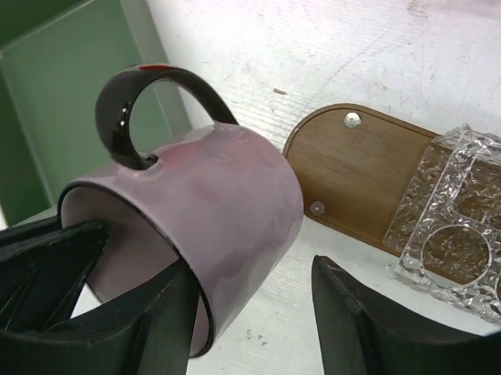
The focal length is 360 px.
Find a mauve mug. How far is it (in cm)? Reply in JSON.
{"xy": [213, 199], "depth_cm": 13.6}
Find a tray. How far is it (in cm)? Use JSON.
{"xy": [46, 55], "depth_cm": 36.5}
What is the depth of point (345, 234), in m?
0.324
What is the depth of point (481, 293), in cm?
20.8
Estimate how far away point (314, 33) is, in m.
0.312
